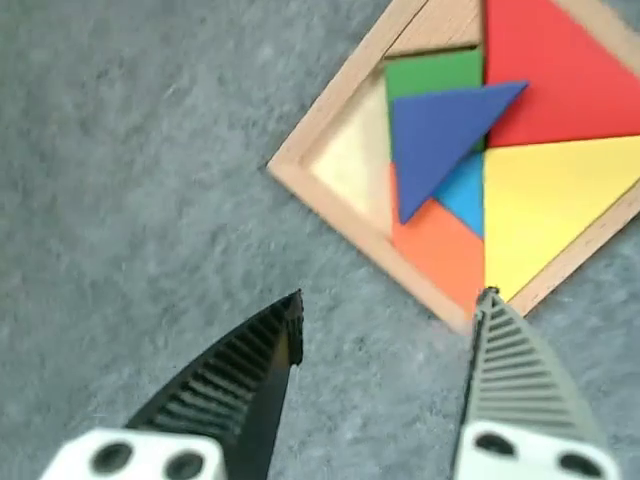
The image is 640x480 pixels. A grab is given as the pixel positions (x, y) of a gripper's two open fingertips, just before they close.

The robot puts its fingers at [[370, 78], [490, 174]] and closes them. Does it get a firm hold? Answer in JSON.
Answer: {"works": true}

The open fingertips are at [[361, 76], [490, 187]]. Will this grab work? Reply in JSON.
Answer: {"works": true}

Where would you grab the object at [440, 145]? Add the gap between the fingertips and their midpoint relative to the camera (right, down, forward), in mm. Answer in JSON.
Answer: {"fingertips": [[368, 85], [483, 177]], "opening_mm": 56, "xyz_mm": [41, -42, 173]}

